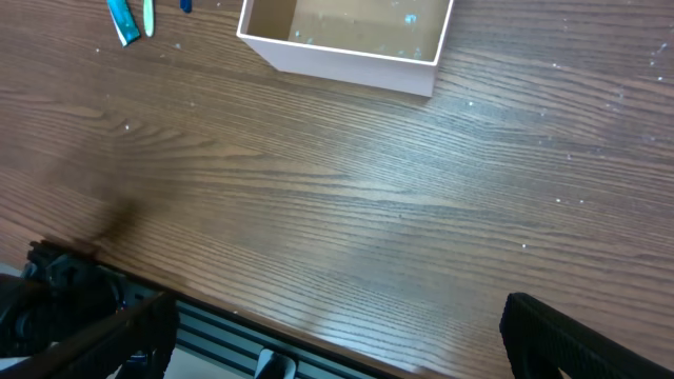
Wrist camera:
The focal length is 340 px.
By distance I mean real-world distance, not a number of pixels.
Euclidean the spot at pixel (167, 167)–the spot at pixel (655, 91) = 21.7 inches
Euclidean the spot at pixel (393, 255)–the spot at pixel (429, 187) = 3.3 inches
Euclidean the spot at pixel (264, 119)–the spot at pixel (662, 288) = 17.7 inches
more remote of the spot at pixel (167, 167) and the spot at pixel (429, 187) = the spot at pixel (167, 167)
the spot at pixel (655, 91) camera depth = 12.8 inches
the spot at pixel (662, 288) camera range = 12.7 inches
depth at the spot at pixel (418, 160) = 14.9 inches
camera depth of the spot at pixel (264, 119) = 16.6 inches
